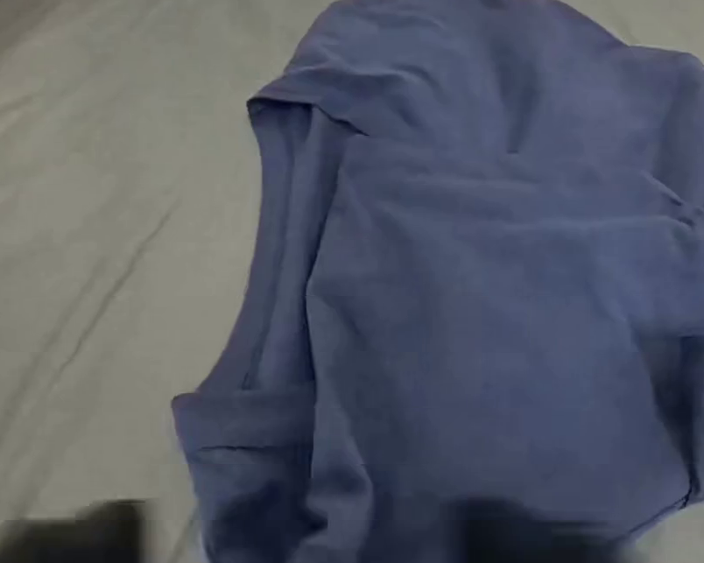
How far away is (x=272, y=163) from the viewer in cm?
23.8

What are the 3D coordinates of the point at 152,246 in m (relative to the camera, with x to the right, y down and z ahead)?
(-0.087, -0.016, 0.205)

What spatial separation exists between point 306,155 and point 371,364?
0.109m

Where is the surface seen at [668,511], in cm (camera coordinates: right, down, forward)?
(11.9, 8.2, 14.8)

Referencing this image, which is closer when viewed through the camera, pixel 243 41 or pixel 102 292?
pixel 102 292

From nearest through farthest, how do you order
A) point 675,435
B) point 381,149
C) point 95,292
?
1. point 675,435
2. point 95,292
3. point 381,149

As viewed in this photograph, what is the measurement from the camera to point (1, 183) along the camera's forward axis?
0.230m

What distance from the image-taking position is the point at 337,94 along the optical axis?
0.853 feet

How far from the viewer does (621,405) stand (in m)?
0.168

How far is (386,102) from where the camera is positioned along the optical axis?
0.256 metres

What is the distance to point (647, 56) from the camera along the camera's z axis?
0.269 metres

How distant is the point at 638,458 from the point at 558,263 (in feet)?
0.278

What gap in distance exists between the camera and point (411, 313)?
0.185 meters

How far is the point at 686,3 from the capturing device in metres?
0.520

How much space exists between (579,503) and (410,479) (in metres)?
0.061

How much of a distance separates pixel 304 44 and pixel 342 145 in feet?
0.375

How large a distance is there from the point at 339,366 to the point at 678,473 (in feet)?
0.439

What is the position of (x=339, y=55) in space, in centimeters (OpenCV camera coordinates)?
(-0.6, -13.8, 28.4)

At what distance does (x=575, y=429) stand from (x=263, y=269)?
0.440ft

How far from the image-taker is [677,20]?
45.3cm

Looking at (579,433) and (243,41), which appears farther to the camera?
(243,41)

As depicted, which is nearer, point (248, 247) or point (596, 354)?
point (596, 354)

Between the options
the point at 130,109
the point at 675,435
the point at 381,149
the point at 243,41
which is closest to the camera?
the point at 675,435
